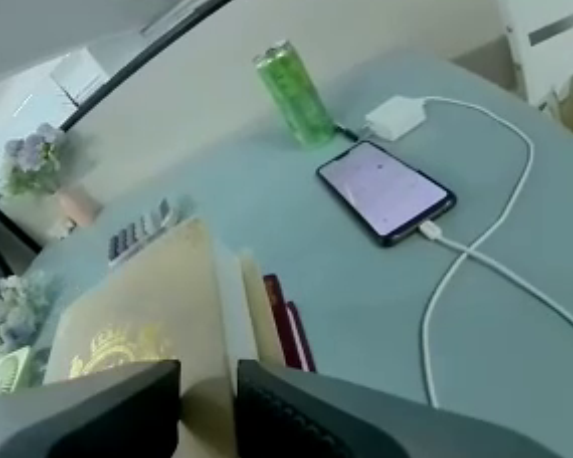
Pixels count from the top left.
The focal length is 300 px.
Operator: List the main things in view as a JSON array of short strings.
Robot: ["green can", "phone", "white charging cable", "white adapter", "calculator", "flowers in a pink vase", "cream book with gold emblem", "dark red booklets"]
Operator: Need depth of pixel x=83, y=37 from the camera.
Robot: roughly 11.2 ft
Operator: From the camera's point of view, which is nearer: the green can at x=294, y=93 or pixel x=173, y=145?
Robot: the green can at x=294, y=93
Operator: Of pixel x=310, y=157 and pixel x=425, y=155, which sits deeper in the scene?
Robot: pixel x=310, y=157
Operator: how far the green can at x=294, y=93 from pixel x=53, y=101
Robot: roughly 18.7 ft
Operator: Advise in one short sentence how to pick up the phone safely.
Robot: Unplug the white cable first, then grip the phone gently by its edges without pressing on the screen.
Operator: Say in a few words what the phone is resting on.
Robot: the blue-green tabletop
